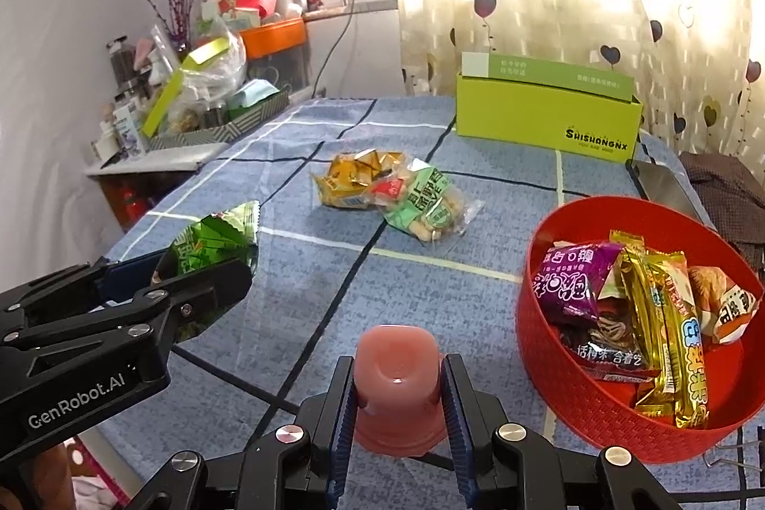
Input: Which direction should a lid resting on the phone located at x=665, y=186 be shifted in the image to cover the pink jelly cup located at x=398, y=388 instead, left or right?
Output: Left.
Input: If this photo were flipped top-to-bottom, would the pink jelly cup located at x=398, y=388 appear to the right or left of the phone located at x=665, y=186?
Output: Left.
